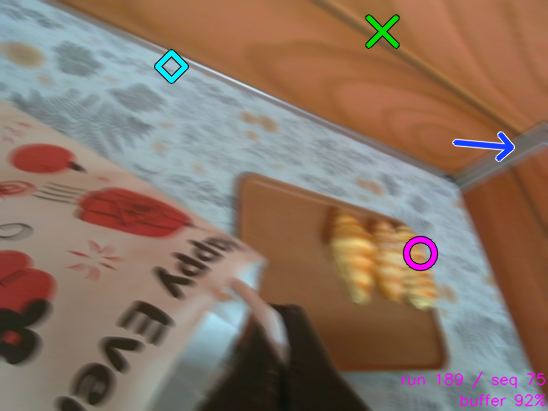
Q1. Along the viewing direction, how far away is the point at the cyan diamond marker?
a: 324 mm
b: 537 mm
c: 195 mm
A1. b

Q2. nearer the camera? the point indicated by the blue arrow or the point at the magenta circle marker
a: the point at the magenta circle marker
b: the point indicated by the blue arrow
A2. a

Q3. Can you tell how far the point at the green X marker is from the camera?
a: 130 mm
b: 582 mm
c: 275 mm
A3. b

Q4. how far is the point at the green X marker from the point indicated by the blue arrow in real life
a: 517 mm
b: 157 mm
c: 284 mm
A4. a

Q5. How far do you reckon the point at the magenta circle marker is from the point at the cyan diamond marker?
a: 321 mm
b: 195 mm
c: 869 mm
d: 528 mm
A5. d

